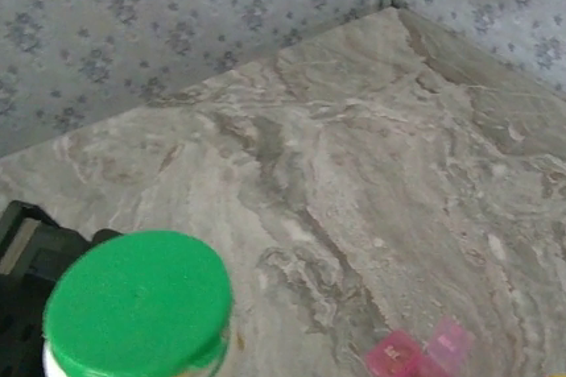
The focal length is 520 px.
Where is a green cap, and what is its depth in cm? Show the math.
Position in the image: (137, 314)
Opposite edges: (43, 329), (230, 289)
Span in the image = √((230 − 43)² + (329 − 289)²) = 191 px
True span ≈ 4.0 cm
Depth = focal length × true span / span in the image = 520 × 4.0 / 191 = 10.9 cm
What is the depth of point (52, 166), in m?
0.572
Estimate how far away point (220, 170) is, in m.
0.569
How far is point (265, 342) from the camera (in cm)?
42.9
